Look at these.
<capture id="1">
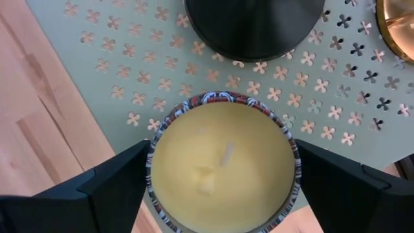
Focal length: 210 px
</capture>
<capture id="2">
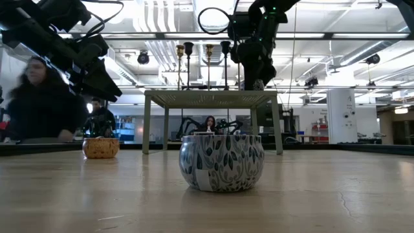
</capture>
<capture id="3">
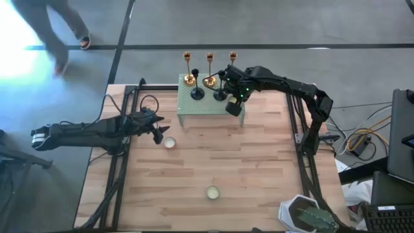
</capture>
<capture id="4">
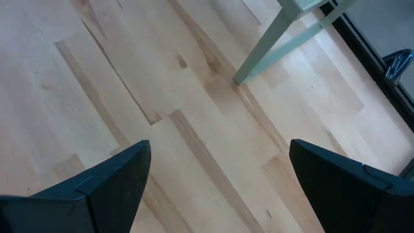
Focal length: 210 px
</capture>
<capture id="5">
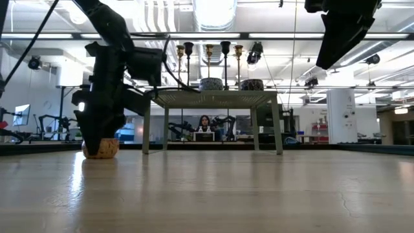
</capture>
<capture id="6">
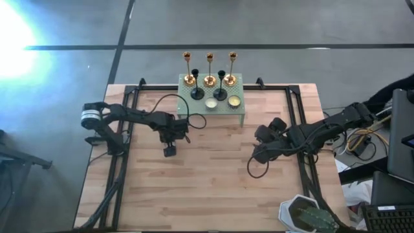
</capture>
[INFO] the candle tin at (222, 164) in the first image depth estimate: 96 millimetres
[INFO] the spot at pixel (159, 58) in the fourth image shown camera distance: 288 millimetres
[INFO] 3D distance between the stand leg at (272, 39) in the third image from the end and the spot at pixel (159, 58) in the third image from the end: 152 millimetres
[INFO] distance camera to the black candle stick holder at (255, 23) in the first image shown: 93 millimetres
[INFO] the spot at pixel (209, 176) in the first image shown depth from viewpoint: 96 millimetres
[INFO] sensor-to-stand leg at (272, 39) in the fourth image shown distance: 206 millimetres
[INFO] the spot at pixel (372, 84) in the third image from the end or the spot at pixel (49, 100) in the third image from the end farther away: The spot at pixel (372, 84) in the third image from the end
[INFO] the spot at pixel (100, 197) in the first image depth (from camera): 62 millimetres
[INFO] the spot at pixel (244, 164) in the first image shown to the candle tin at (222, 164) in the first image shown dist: 10 millimetres
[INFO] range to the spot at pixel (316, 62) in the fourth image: 346 millimetres
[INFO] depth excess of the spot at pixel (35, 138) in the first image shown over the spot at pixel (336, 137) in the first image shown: 157 millimetres
